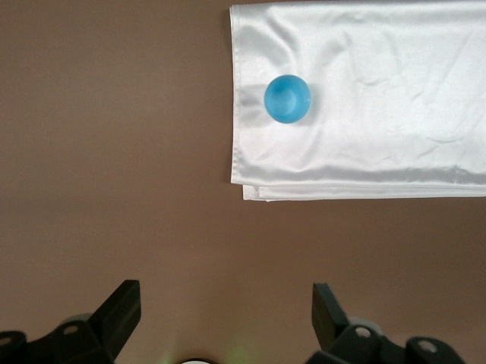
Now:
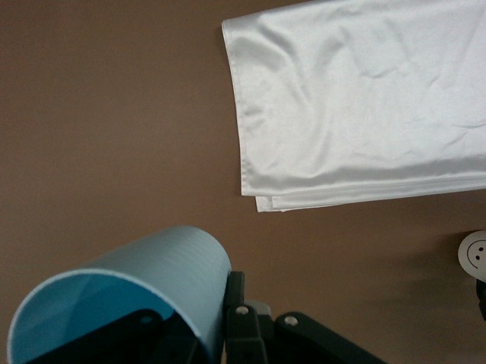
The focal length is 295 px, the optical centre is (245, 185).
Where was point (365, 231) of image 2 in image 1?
[340, 226]
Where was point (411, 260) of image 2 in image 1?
[376, 254]
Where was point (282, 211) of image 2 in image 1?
[267, 201]
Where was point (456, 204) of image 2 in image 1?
[420, 208]
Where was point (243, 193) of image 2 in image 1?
[232, 181]
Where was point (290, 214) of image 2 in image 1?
[273, 205]
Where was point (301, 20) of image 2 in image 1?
[308, 19]
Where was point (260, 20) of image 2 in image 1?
[269, 12]
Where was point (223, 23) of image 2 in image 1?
[232, 8]
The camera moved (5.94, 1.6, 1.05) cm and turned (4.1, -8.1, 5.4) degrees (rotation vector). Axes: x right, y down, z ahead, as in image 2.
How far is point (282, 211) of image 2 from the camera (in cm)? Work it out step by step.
In image 1: (267, 201)
Lens distortion: small
Without the rotation = (267, 201) rotated by (-4.1, 8.1, -5.4) degrees = (312, 219)
Parallax in x = 312 - 282 = 30 px
Pixels from centre = 312 - 245 = 67 px
Depth = (focal length * move right - pixels from centre * move ahead) / parallax = (295 * 5.94 - 67 * 1.05) / 30 = (1752.3 - 70.35) / 30 = 1681.95 / 30 = 56.1 cm
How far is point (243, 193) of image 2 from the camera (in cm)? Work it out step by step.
In image 1: (232, 181)
Lens distortion: small
Without the rotation = (232, 181) rotated by (-4.1, 8.1, -5.4) degrees = (274, 201)
Parallax in x = 274 - 243 = 31 px
Pixels from centre = 274 - 245 = 29 px
Depth = (focal length * move right - pixels from centre * move ahead) / parallax = (295 * 5.94 - 29 * 1.05) / 31 = (1752.3 - 30.45) / 31 = 1721.85 / 31 = 55.5 cm
